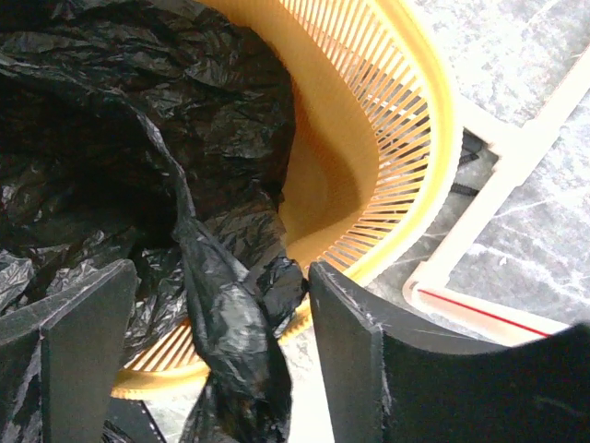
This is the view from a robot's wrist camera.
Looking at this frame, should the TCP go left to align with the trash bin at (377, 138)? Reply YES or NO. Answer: NO
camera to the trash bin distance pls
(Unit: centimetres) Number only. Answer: 27.3
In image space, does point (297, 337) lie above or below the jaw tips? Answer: below
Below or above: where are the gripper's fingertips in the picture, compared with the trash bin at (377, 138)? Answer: below
